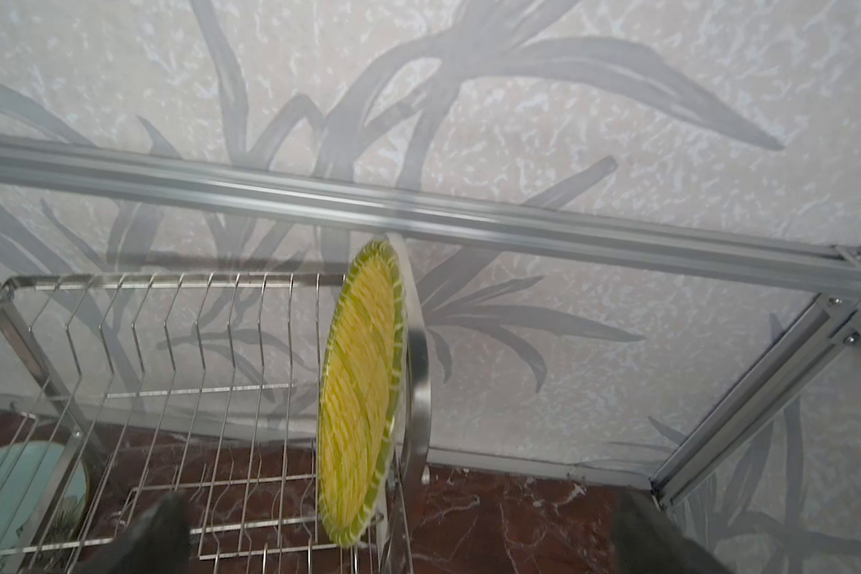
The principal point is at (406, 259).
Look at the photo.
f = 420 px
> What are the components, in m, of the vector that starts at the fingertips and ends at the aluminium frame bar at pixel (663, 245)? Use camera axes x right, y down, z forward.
(0.244, -0.072, 0.289)
